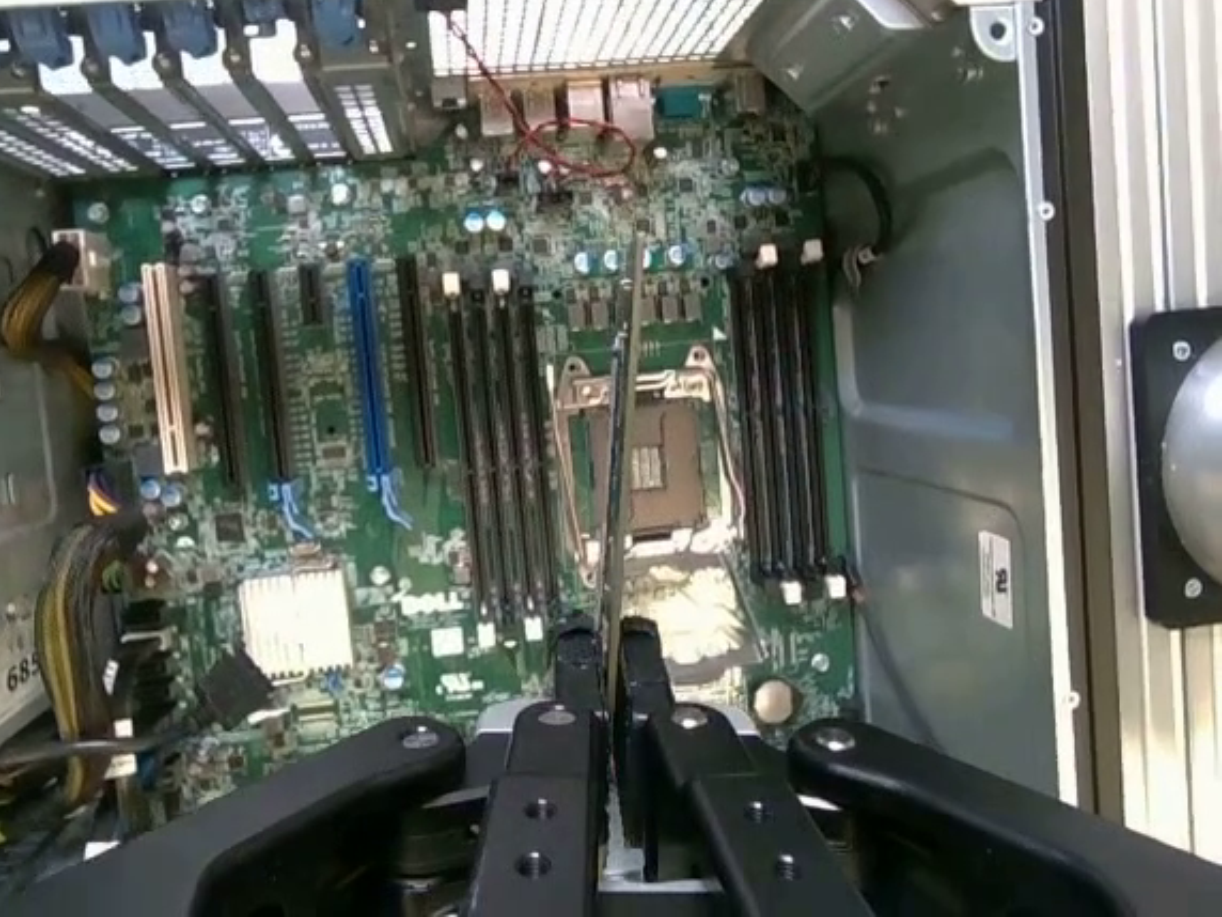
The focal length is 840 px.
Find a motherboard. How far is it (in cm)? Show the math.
Location: (355, 381)
Edges: (109, 487), (834, 398)
Apparent size = √((834 − 109)² + (487 − 398)²) = 730 px
Physical size ≈ 31.3 cm
Depth = focal length × physical size ÷ apparent size = 840 × 31.3 ÷ 730 = 36.0 cm
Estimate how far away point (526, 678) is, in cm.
37.7
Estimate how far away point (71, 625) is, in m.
0.276
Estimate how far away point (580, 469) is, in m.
0.373
